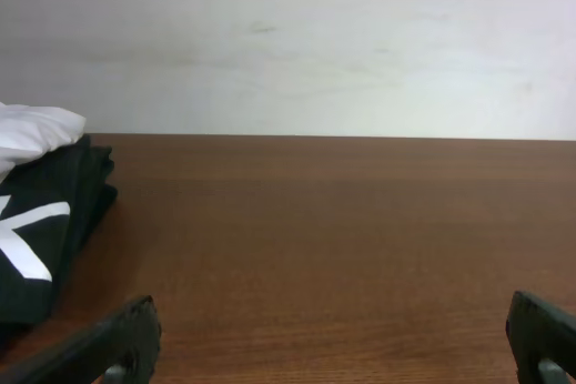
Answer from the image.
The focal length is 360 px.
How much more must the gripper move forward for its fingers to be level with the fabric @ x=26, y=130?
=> ~236 mm
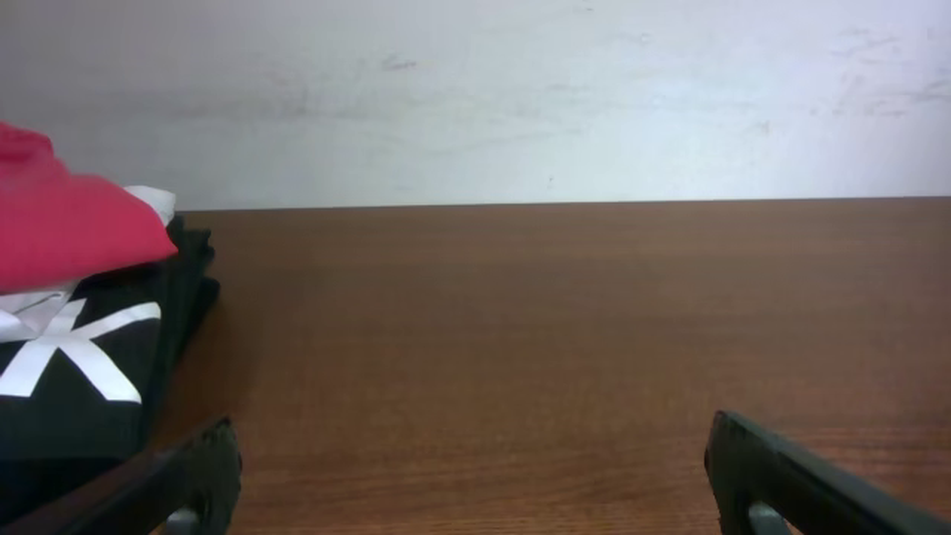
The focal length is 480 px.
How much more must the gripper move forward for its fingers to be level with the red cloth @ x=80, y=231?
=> ~192 mm
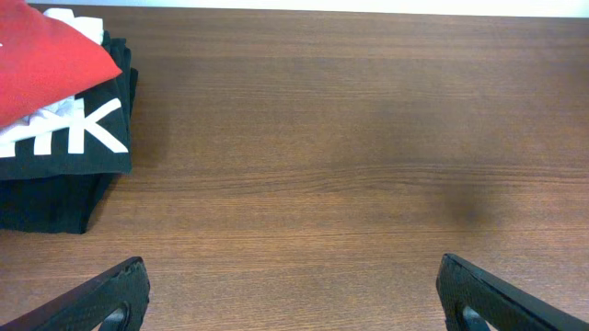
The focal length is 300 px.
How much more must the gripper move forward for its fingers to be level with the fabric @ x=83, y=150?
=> ~241 mm
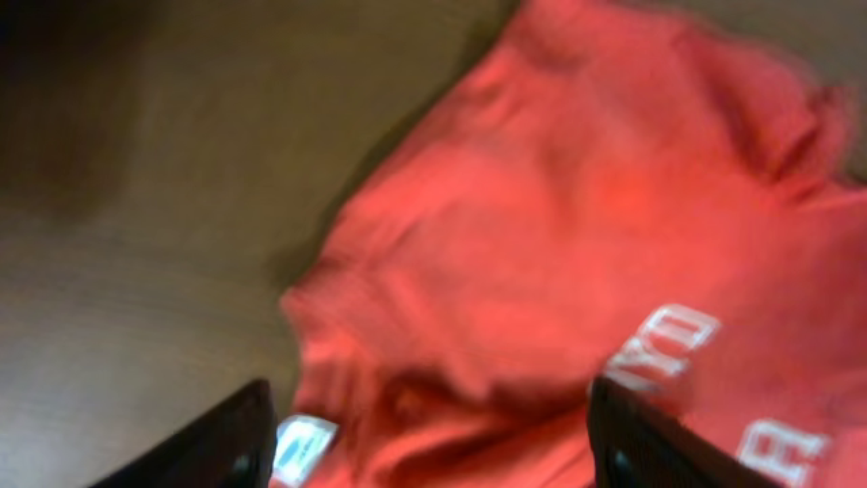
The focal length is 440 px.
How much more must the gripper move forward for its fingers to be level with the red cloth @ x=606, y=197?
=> ~163 mm
